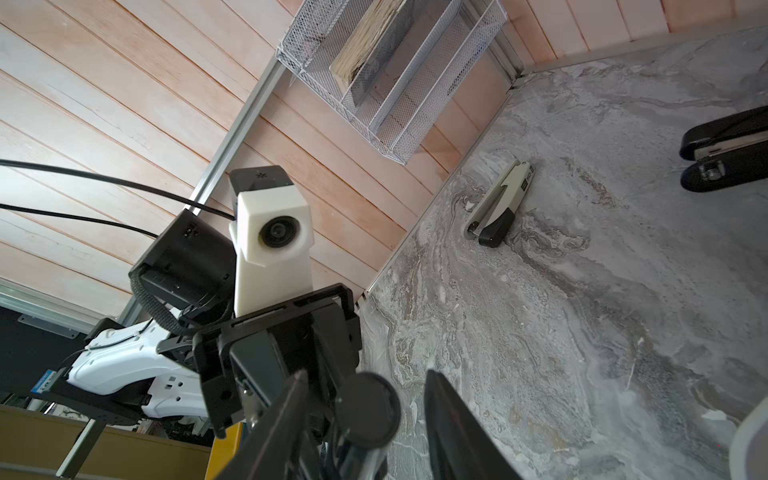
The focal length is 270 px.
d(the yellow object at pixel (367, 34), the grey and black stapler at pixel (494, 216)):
34.4 cm.
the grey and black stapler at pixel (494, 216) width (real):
5.3 cm.
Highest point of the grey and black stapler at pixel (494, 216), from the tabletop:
3.0 cm.
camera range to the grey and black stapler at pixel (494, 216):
43.5 cm.
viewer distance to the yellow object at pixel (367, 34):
43.5 cm.
